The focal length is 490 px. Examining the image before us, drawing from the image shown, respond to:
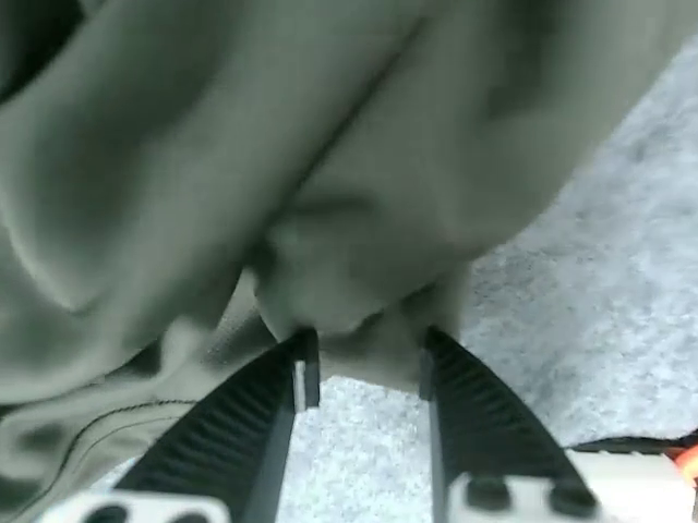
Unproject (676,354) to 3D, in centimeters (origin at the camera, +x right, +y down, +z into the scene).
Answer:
(12.0, 3.3, 18.0)

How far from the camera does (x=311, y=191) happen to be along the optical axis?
0.124 metres

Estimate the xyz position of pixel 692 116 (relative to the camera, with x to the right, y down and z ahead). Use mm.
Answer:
(93, -40, 133)

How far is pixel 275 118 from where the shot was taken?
0.360 ft

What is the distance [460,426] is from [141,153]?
90 millimetres

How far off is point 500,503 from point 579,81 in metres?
0.090

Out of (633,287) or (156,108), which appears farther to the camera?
(633,287)

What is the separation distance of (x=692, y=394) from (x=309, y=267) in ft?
0.545

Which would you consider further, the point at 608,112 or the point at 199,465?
the point at 608,112

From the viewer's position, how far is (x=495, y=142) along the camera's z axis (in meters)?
0.117

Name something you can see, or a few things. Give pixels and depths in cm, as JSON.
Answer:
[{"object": "olive shirt", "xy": [327, 163], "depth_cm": 12.1}]

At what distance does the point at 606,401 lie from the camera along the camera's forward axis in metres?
0.189

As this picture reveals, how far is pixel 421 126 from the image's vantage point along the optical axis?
0.383 ft

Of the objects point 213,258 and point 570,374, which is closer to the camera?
point 213,258

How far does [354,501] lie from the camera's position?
20.1 centimetres

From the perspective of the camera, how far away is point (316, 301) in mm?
131

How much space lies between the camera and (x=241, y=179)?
0.114 metres

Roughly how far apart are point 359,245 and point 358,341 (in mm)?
30
